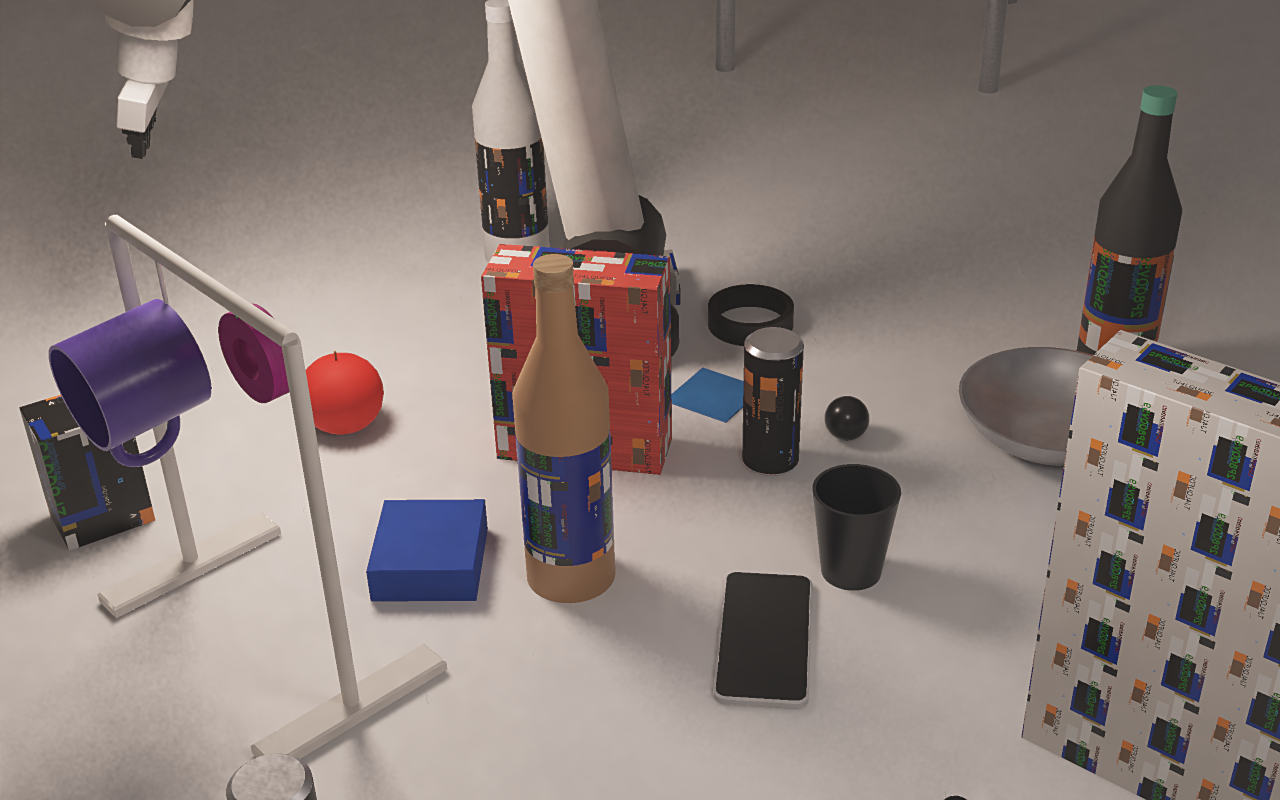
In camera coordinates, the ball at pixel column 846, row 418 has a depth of 1.47 m.
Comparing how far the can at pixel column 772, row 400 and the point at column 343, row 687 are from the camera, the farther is the can at pixel column 772, row 400.
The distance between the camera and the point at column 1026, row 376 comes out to 1.54 m.
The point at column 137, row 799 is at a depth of 1.14 m.
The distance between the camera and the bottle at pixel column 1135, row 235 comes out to 1.47 m.
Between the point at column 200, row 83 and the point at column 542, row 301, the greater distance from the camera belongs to the point at column 200, row 83.
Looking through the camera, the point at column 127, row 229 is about 1.15 m away.
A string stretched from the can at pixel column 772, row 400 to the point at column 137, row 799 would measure 0.62 m.
